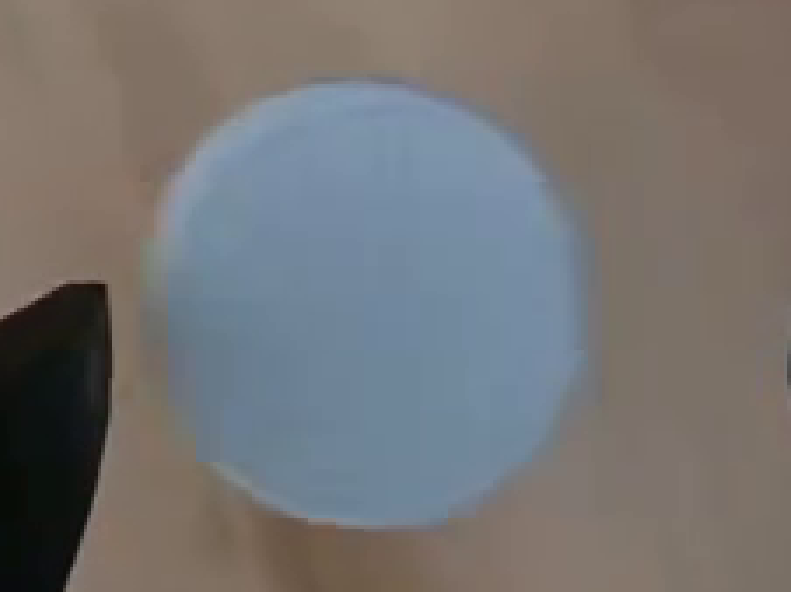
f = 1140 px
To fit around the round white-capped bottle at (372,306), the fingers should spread 4.2 cm.
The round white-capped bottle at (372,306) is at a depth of 10.9 cm.
